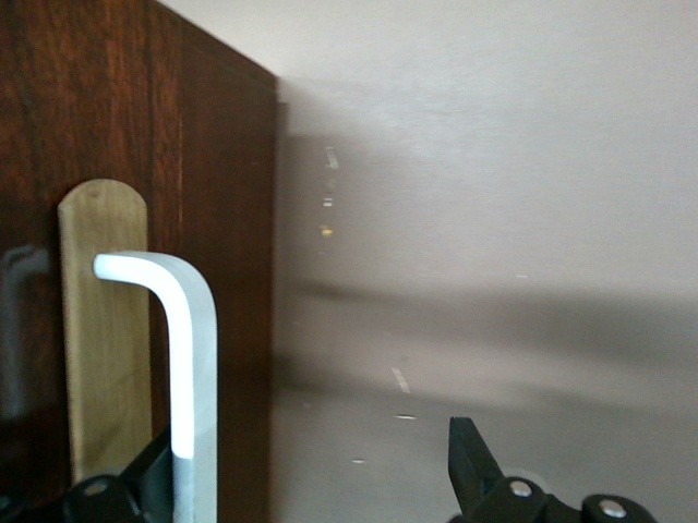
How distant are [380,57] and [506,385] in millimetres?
200

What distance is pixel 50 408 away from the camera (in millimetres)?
126

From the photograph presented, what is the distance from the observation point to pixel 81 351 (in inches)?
5.08

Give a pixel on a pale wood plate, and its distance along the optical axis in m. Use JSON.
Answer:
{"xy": [104, 327], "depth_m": 0.136}

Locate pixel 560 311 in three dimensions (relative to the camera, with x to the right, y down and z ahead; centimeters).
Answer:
(11.2, 2.4, 22.7)

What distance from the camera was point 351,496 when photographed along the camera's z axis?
282 millimetres

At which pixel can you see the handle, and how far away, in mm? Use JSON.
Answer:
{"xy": [188, 371], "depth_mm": 118}

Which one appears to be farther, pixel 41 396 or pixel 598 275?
pixel 598 275

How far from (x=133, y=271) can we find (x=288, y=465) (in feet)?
0.72

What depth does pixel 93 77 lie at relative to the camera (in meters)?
0.14

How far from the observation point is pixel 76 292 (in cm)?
12.7

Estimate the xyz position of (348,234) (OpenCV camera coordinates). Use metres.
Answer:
(-0.002, -0.019, 0.258)

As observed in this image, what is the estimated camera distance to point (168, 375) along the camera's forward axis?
170mm

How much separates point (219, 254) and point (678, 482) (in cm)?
26.5

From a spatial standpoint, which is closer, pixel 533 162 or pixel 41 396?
pixel 41 396

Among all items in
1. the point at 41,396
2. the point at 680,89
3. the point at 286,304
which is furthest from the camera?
the point at 286,304

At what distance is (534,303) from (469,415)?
77 millimetres

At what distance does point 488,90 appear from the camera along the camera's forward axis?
0.22 metres

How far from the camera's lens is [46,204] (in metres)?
0.12
